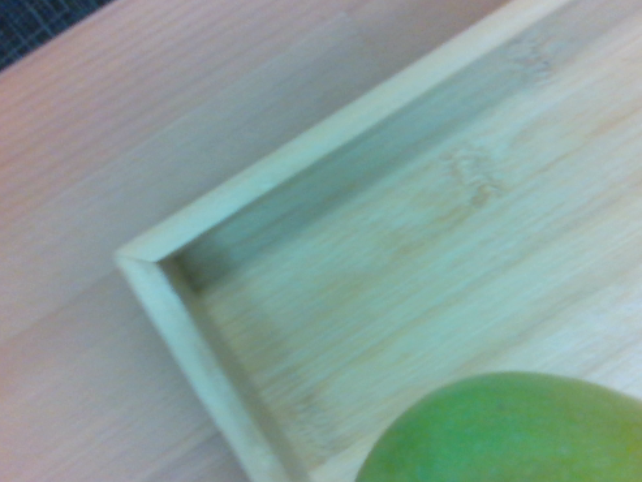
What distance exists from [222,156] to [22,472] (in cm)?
9.8

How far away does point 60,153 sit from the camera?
0.211 meters

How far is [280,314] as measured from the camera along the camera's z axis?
204 millimetres

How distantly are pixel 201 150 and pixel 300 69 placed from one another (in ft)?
0.113

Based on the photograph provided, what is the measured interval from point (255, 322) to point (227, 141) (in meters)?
0.050

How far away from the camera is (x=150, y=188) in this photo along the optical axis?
21.2cm

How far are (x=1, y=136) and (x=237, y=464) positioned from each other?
0.351ft

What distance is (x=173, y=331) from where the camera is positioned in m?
0.190

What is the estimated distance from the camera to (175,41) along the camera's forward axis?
21.2 centimetres

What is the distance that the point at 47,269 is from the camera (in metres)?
0.210

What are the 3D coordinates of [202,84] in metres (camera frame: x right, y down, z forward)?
(-0.032, -0.042, 0.213)

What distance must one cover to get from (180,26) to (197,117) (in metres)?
0.024

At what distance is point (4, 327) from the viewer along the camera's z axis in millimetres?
210

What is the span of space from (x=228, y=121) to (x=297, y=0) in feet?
0.123

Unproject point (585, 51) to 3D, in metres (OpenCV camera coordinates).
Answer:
(0.068, -0.049, 0.206)

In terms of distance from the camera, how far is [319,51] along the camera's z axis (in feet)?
0.705

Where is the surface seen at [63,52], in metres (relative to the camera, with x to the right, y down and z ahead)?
(-0.068, -0.050, 0.211)

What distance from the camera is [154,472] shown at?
0.692 ft
